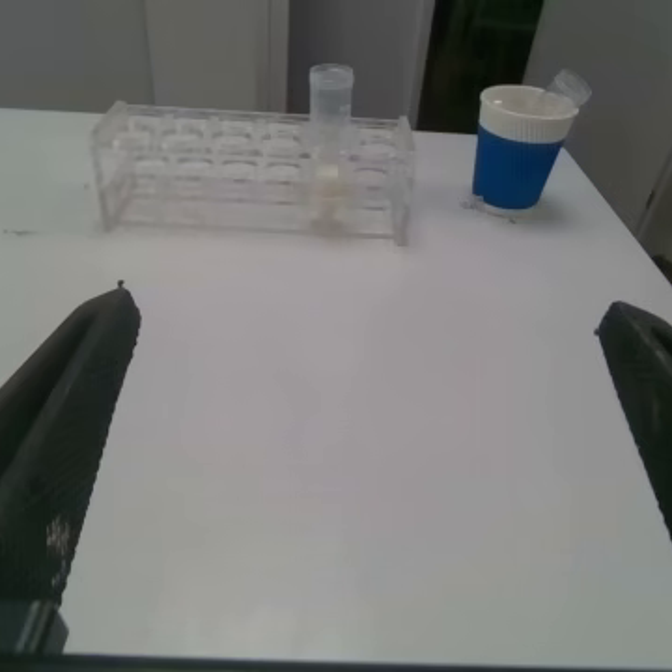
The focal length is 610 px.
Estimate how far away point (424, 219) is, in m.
0.509
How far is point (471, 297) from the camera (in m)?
0.426
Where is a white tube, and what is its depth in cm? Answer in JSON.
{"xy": [329, 140], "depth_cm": 46.0}
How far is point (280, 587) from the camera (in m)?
0.261
